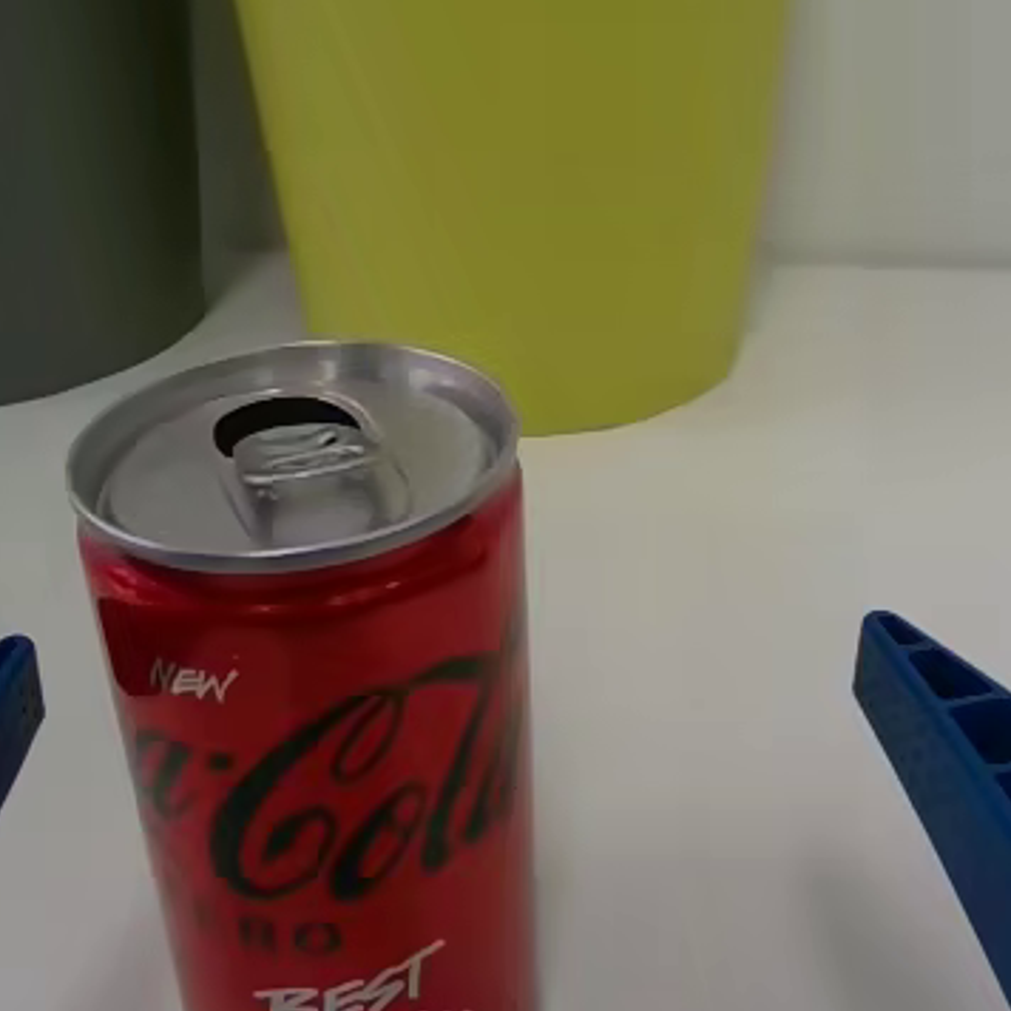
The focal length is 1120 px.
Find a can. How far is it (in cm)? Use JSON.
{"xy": [313, 759], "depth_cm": 11.6}
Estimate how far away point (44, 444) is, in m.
0.360
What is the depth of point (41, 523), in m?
0.314
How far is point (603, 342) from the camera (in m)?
0.338
